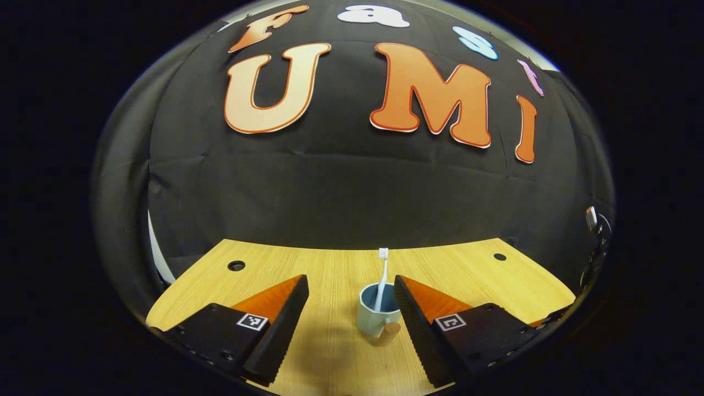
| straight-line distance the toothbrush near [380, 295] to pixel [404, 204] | 11.8 inches |
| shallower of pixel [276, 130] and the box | no box visible |
